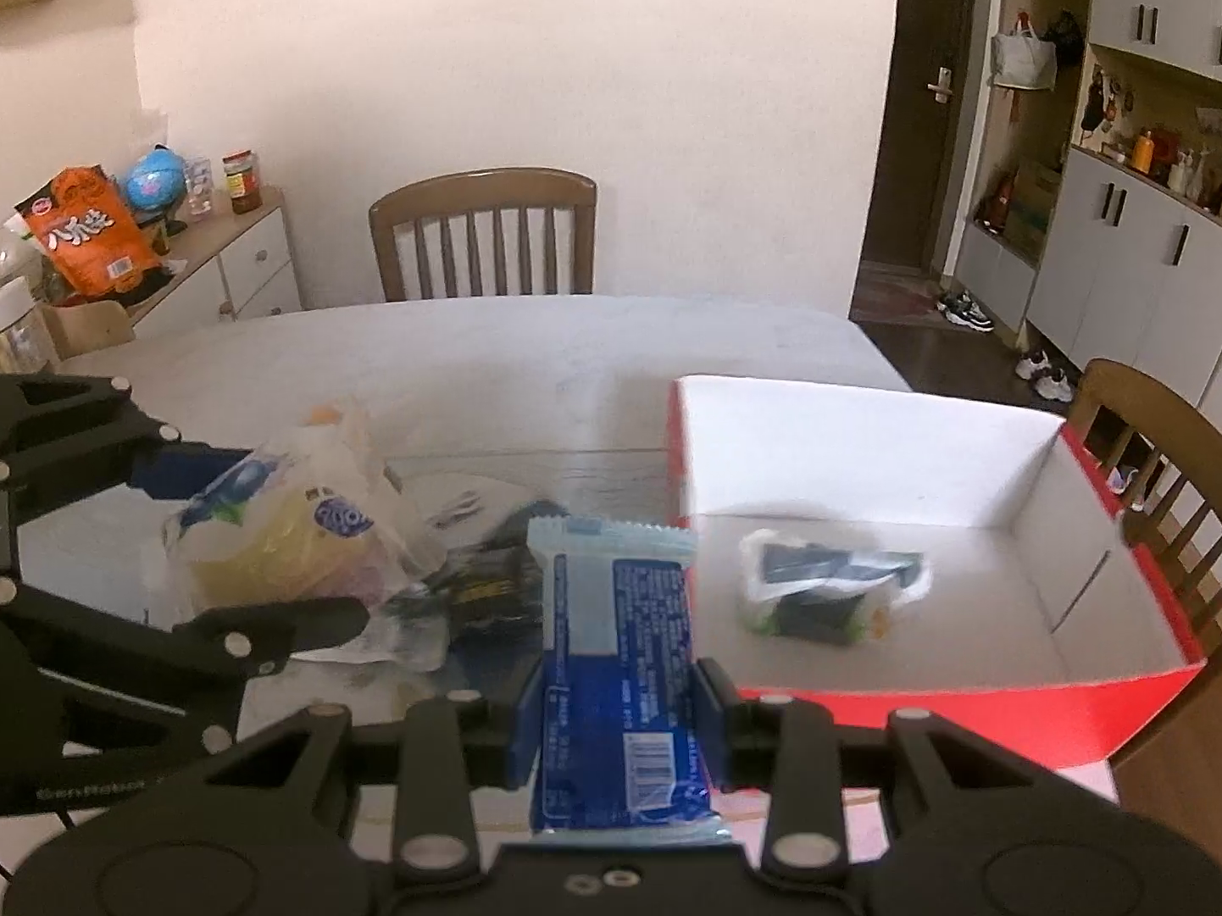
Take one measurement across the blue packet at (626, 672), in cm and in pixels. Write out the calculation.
True size ~ 3.5 cm
Endpoints: (544, 674), (687, 672)
Size in pixels = sqrt((687 - 544)**2 + (674 - 672)**2) = 143 px
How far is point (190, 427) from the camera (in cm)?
41.6
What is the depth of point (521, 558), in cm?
31.1
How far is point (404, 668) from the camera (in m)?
0.275
